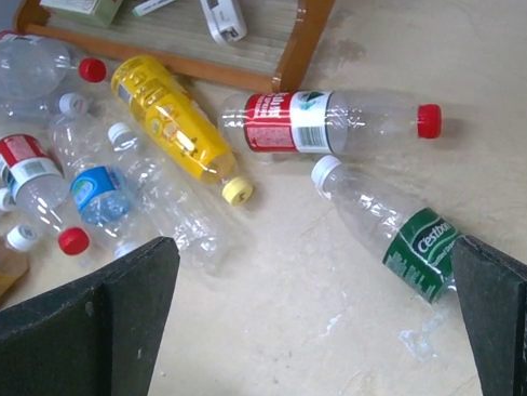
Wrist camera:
Prompt: Do you disagree or agree: the gripper isn't to the left of the bottle at column 396, row 226 in the wrist camera image. Return JSON.
Response: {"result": "disagree"}

Prompt: Assuming grippers parked at each side edge of the image and the closer one picks things up, will the left gripper pick up the red cap at column 429, row 110? Return JSON.
Response: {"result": "no"}

Prompt: To slide the bottle at column 396, row 226 to the nearest side edge of the photo, which way should it move, right or left? Return JSON.
Response: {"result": "right"}

Prompt: When adding a border on one side to centre the red cap at column 429, row 110, which side is left without a border, right or left? Return JSON.
Response: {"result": "left"}

